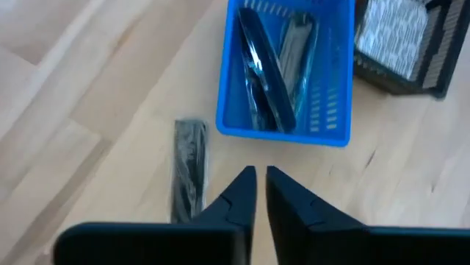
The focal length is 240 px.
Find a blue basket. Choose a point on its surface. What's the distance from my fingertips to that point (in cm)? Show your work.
Where the fingertips would meet: pixel (259, 176), depth ≈ 11.0 cm
Blue basket: pixel (324, 124), depth ≈ 22.5 cm
Ahead = object depth − fingertip depth = 22.5 − 11.0 = 11.5 cm
Right of the fingertips ≈ 7.2 cm
Down from the fingertips ≈ -2.9 cm
Distance = √(ahead² + right² + down²) = √(11.5² + 7.2² + (-2.9)²) = 13.9 cm
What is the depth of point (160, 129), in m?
0.226
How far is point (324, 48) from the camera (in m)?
0.240
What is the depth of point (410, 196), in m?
0.273
